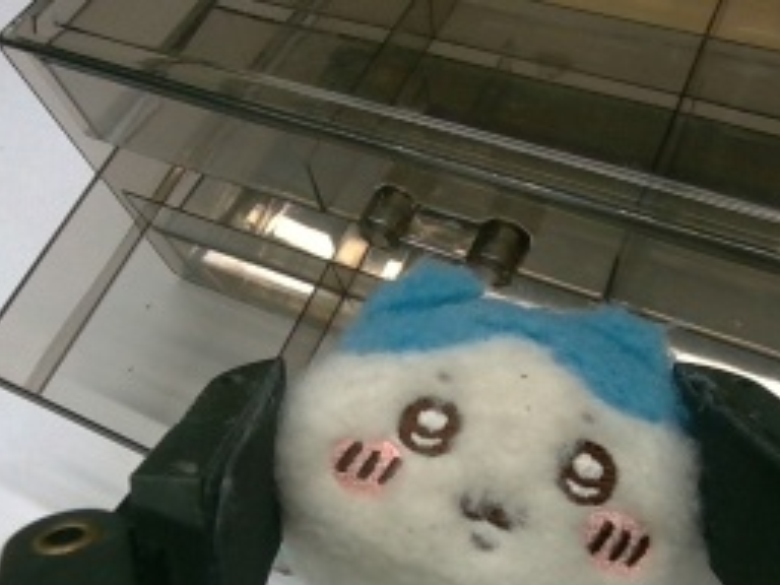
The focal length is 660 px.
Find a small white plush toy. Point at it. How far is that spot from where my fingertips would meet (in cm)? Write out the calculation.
Where the fingertips would meet: at (471, 403), depth: about 11.2 cm
Small white plush toy: at (492, 495), depth: about 6.9 cm
Ahead = object depth - fingertip depth = 6.9 - 11.2 = -4.3 cm
Right of the fingertips: about -0.1 cm
Down from the fingertips: about 0.7 cm
Distance = sqrt(ahead^2 + right^2 + down^2) = sqrt((-4.3)^2 + (-0.1)^2 + 0.7^2) = 4.4 cm
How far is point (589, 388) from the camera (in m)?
0.07
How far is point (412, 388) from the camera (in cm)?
7.4
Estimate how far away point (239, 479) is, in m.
0.07
